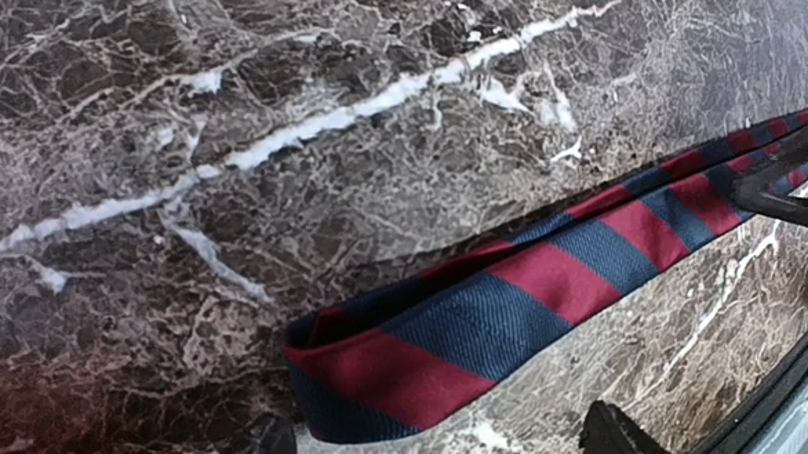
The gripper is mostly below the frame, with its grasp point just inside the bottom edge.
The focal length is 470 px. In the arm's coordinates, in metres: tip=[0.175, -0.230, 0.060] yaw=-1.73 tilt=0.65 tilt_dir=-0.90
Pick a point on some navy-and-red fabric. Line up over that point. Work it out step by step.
Navy-and-red fabric: at (393, 359)
Where the gripper would land: (394, 396)
Error right in the picture ~ 0.002 m
Error up in the picture ~ 0.009 m
Picture right, in the arm's axes = (cos(yaw), sin(yaw)) = (cos(-1.73), sin(-1.73)) = (-0.159, -0.987)
Picture up, in the arm's axes = (-sin(yaw), cos(yaw)) = (0.987, -0.159)
Move = error right * picture right + error up * picture up = 0.002 * (-0.159, -0.987) + 0.009 * (0.987, -0.159) = (0.009, -0.003) m
New position = tip + move = (0.175, -0.230) + (0.009, -0.003) = (0.184, -0.233) m
Length of the move = sqrt(0.009**2 + (-0.003)**2) = 0.009 m
Lined up before moving (within 0.02 m)? 0.009 < 0.02, so yes
